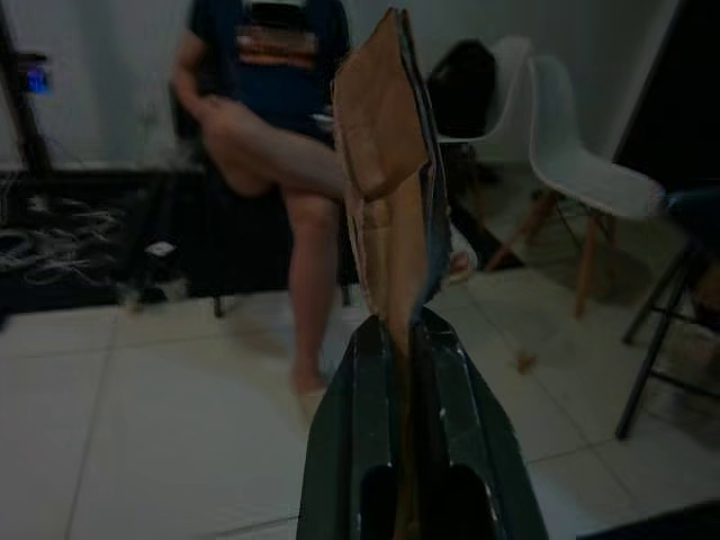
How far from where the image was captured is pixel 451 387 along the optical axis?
7.6 centimetres

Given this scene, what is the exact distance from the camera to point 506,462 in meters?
0.068

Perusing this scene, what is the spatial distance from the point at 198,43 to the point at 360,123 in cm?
132.1

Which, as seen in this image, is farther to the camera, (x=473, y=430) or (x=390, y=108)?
(x=390, y=108)

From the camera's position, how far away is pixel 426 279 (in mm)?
100

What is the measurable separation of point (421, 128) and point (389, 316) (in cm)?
4.6

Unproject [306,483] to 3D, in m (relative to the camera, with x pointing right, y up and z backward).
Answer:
(-0.009, -0.032, -0.069)

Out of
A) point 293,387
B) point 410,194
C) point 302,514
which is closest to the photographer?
point 302,514

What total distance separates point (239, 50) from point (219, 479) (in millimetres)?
992

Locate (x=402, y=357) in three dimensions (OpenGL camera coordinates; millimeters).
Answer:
(7, -19, -97)

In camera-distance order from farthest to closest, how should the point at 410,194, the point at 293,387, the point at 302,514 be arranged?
the point at 293,387 → the point at 410,194 → the point at 302,514

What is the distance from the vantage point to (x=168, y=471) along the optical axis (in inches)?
36.24

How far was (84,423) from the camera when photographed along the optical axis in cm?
98.8

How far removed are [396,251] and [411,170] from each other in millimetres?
20

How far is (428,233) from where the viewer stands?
4.09 inches

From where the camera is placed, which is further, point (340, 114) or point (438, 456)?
point (340, 114)

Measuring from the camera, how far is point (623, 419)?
108.8 cm

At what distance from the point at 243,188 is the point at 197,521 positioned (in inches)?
27.55

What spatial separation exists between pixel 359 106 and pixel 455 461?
0.309 ft

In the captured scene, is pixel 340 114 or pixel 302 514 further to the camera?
pixel 340 114

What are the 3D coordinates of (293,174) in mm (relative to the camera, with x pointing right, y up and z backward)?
(-147, 187, -928)

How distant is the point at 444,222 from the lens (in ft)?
0.357

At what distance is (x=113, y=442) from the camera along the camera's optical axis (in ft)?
3.151
